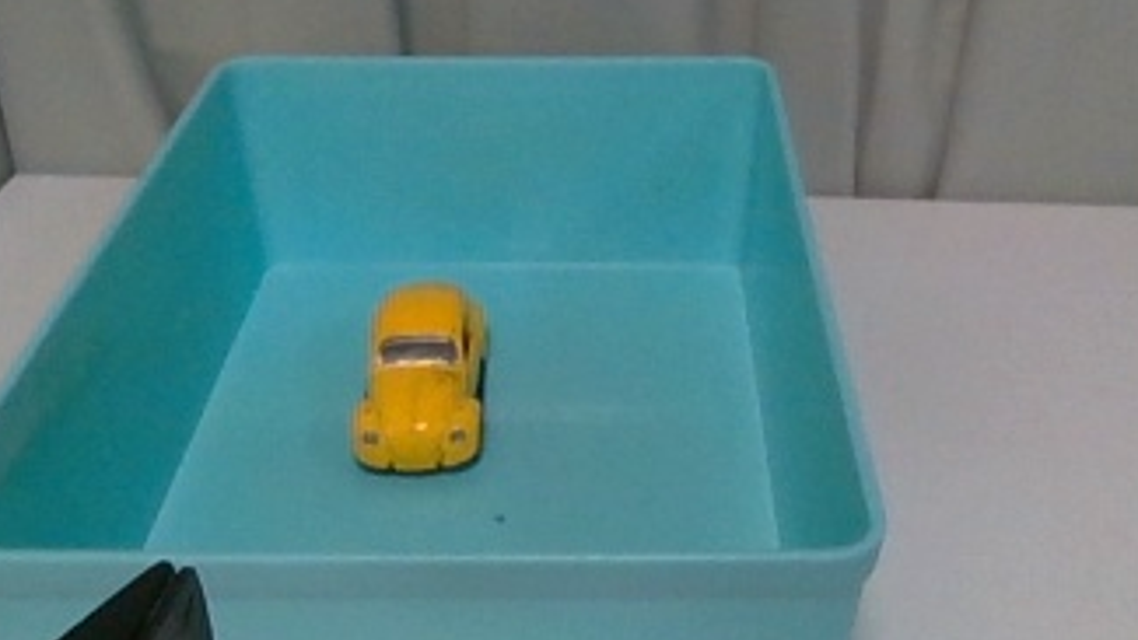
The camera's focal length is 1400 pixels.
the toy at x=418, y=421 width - 4 cm.
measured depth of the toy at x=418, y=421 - 50 cm.
